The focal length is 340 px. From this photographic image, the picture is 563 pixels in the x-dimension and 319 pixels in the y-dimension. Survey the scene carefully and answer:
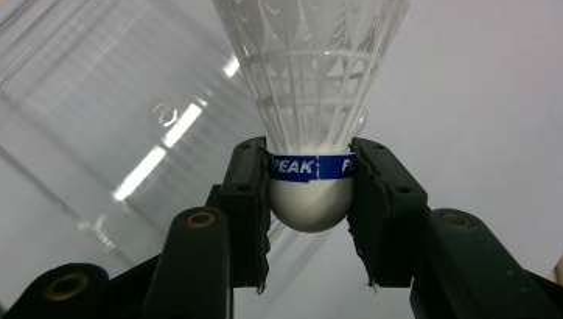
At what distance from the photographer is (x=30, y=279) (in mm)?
255

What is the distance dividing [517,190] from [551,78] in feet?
0.338

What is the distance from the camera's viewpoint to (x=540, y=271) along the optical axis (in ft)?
0.878

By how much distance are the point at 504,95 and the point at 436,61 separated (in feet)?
0.210

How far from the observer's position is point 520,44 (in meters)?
0.292

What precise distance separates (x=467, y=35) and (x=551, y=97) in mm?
87

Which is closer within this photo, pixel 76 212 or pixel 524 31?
pixel 76 212

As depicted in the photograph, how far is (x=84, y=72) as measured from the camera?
27.6 centimetres

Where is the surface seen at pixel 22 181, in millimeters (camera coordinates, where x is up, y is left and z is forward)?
(-17, 206, 264)

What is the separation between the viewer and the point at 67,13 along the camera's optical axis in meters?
0.282

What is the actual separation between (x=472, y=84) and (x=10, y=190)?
38.7cm

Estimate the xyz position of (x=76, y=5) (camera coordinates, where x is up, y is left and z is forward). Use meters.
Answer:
(0.132, 0.175, 0.283)

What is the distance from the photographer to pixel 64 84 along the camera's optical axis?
0.274 meters

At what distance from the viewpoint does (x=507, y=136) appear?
28.1 centimetres

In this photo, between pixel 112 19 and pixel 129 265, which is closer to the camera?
pixel 129 265

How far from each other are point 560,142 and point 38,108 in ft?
1.418

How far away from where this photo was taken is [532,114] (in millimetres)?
284

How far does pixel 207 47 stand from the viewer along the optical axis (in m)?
0.282

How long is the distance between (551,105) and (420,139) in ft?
0.386

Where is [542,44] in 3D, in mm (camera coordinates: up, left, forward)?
(100, -226, 292)
